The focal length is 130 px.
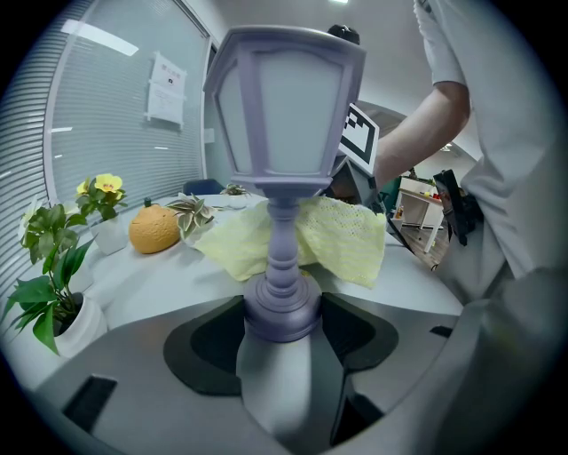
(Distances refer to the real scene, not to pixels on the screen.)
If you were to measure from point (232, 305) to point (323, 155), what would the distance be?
0.307 feet

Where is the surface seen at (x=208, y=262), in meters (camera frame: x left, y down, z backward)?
(0.104, 0.047, -0.167)

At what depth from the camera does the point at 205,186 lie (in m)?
0.892

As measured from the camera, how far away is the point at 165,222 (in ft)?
0.582

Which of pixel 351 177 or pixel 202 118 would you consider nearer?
pixel 351 177

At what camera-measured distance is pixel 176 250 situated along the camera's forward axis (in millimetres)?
186

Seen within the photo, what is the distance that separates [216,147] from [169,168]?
1.296 meters

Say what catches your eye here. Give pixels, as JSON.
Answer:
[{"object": "lamp", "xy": [284, 107]}]

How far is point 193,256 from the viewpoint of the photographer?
176mm

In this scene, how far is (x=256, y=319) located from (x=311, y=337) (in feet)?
0.150

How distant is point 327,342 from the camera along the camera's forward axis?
8.2cm

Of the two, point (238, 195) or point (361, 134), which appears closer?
point (361, 134)

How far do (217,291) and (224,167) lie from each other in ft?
7.123

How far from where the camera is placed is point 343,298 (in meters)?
0.077

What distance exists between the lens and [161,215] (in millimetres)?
176

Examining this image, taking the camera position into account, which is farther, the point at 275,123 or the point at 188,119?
the point at 188,119

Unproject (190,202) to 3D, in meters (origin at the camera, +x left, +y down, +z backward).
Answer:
(0.138, -0.038, -0.171)

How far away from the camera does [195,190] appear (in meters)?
0.813
